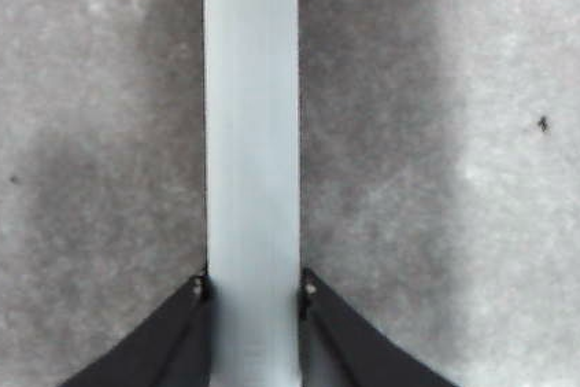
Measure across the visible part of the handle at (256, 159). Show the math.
True size ~ 1.7 cm
Endpoints: (206, 160), (299, 159)
Size in the image = sqrt((299 - 206)**2 + (160 - 159)**2) = 93 px
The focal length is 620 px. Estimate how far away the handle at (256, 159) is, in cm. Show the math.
Distance = focal length * true size / size in the image = 620 * 1.7 / 93 = 11.3 cm
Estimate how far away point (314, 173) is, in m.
0.137
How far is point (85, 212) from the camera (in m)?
0.132
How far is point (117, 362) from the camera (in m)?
0.091
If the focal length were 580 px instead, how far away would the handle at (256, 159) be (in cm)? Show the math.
Distance = focal length * true size / size in the image = 580 * 1.7 / 93 = 10.6 cm
